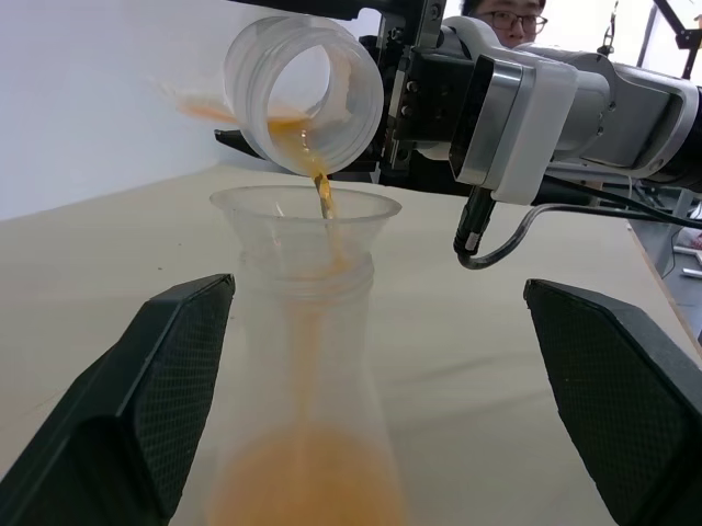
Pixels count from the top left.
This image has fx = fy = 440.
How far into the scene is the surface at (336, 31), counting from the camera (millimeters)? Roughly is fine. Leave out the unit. 154
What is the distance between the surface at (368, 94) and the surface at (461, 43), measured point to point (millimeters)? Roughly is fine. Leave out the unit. 41
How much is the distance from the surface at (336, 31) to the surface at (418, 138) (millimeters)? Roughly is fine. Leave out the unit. 48
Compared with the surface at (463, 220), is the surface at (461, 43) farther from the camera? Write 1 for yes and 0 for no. 0
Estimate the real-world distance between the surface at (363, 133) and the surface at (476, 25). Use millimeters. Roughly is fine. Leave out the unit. 61
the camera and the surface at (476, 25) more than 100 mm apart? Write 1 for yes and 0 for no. 1
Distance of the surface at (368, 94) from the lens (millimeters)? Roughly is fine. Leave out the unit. 163
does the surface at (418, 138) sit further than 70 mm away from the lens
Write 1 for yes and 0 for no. 1
